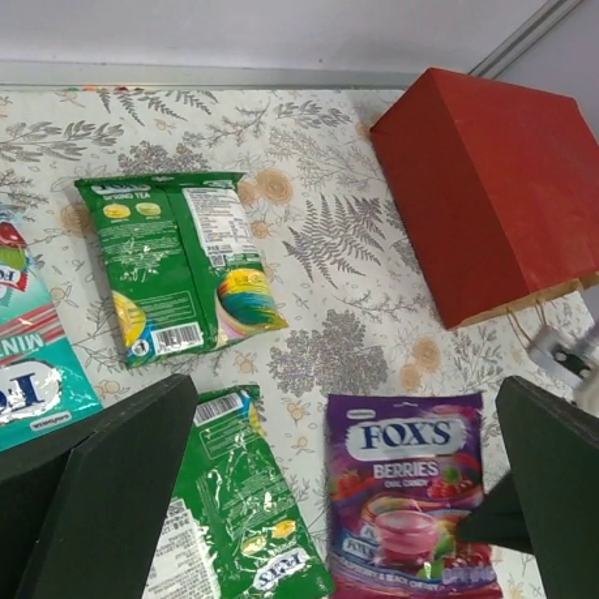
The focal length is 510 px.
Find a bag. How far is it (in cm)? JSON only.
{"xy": [403, 470], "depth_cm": 40.7}
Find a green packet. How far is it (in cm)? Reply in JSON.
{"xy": [236, 560], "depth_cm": 33.9}
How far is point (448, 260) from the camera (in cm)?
56.5
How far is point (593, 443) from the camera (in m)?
0.09
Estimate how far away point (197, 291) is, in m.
0.39
